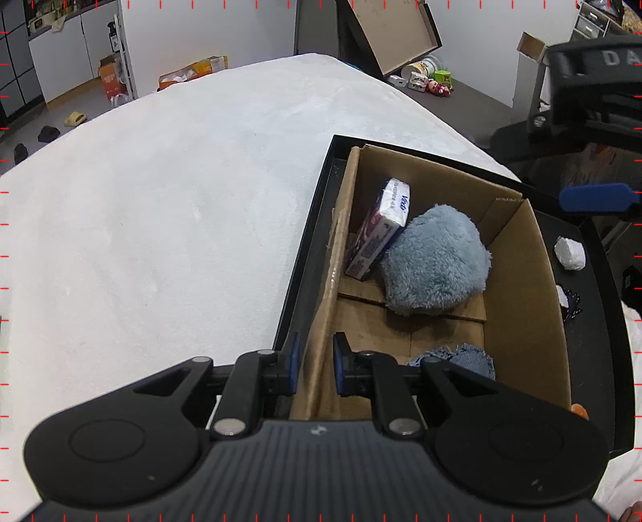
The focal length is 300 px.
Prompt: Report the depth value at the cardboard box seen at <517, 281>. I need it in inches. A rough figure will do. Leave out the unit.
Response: 8

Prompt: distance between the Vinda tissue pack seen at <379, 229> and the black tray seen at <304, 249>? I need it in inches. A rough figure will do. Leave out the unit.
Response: 3

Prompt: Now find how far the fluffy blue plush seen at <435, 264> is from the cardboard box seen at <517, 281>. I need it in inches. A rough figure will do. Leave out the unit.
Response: 3

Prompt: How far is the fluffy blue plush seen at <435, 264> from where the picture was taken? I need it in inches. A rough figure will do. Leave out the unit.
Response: 7

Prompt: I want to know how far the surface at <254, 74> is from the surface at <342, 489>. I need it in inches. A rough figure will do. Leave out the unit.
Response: 26

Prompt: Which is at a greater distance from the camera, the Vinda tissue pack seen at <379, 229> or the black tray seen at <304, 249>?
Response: black tray

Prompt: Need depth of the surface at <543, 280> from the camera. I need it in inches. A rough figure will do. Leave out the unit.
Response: 6

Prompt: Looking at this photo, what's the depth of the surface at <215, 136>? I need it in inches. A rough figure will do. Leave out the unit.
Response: 15

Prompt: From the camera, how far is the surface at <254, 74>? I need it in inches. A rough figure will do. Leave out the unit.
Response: 20

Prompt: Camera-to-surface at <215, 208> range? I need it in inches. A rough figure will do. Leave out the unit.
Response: 11

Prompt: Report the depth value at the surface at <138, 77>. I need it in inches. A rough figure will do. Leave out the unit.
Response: 39

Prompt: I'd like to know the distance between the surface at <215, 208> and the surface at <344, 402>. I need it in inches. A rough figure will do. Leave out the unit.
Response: 9

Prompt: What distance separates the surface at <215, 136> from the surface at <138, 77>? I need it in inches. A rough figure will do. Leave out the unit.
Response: 46

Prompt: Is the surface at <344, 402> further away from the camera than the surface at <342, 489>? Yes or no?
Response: yes

